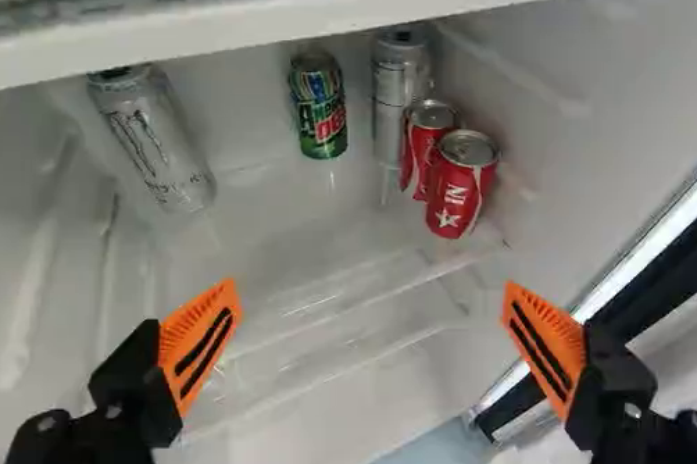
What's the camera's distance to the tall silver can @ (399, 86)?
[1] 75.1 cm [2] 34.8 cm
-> [2] 34.8 cm
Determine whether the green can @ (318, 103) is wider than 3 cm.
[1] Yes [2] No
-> [1] Yes
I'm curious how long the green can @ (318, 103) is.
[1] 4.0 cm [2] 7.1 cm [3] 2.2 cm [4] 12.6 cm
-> [4] 12.6 cm
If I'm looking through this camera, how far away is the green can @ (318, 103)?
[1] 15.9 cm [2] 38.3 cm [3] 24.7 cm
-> [2] 38.3 cm
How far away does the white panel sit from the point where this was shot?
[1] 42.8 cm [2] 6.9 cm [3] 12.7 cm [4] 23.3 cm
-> [3] 12.7 cm
